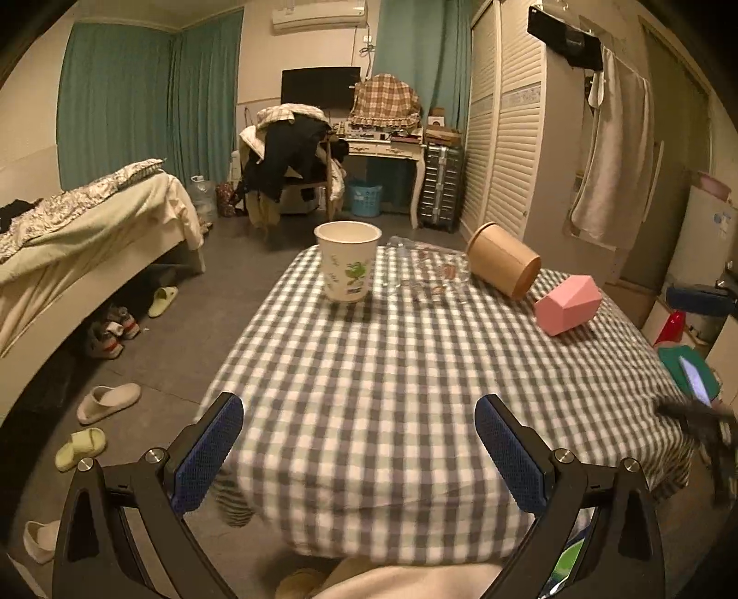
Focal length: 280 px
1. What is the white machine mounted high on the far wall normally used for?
Cooling or heating the room
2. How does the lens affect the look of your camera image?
The wide-angle lens bends the scene and leaves the corners dark.
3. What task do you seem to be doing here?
I seem to be about to handle the items on the checkered tablecloth.
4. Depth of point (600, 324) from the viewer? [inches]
12.1 in
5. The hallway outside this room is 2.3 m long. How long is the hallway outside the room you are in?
2.3 m
